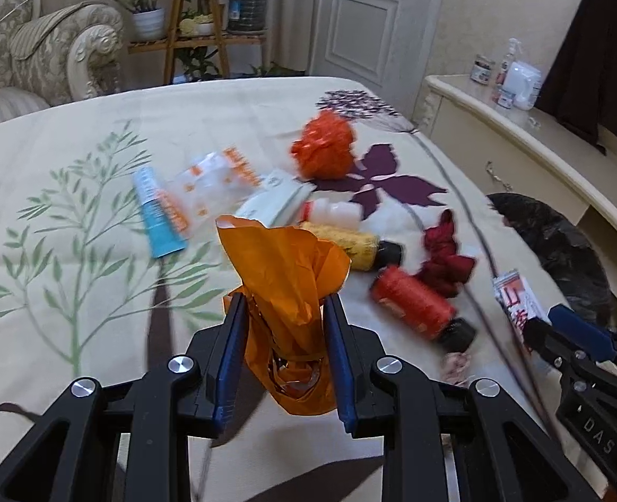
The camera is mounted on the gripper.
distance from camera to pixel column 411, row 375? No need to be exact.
3 in
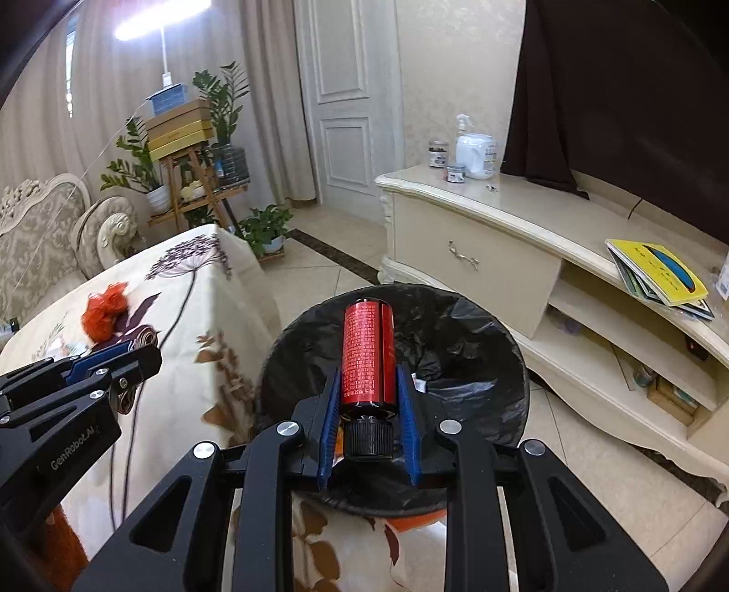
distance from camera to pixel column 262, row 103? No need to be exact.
59 in
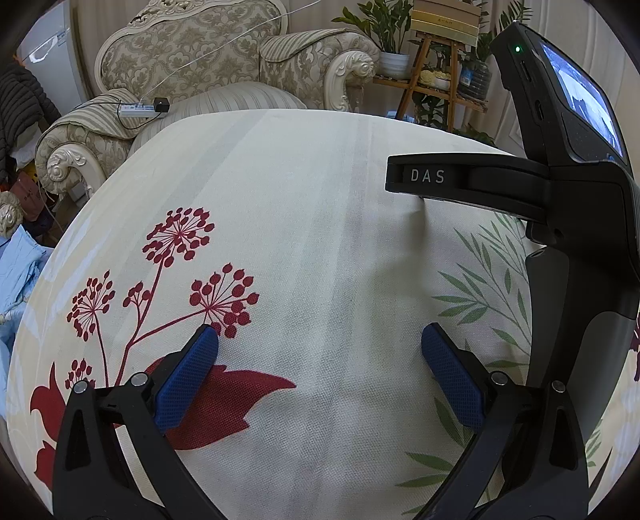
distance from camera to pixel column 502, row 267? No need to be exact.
5 in
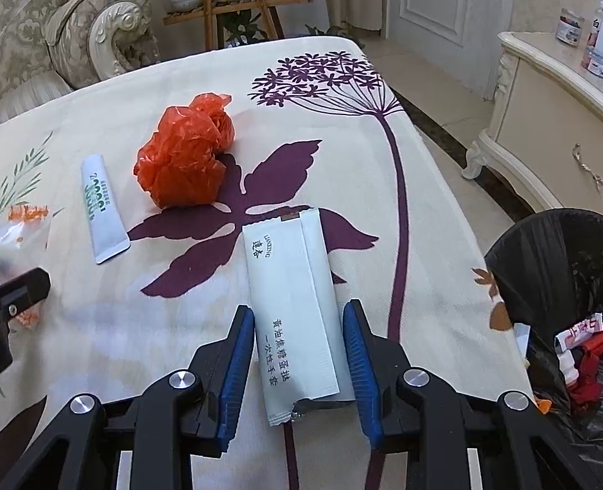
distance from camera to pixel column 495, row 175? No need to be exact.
41 in
